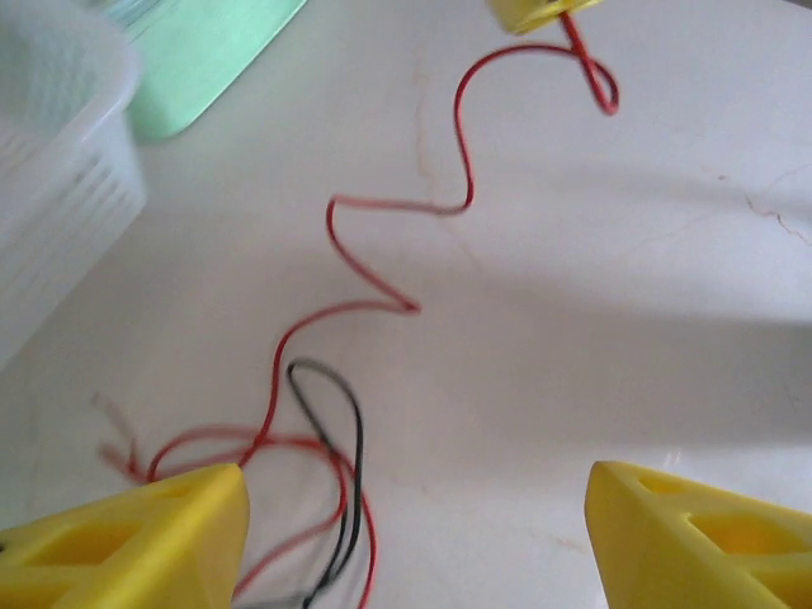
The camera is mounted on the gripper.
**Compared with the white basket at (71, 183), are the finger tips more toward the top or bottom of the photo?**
bottom

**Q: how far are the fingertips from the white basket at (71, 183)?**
20.5 centimetres

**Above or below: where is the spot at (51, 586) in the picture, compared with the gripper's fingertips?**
below

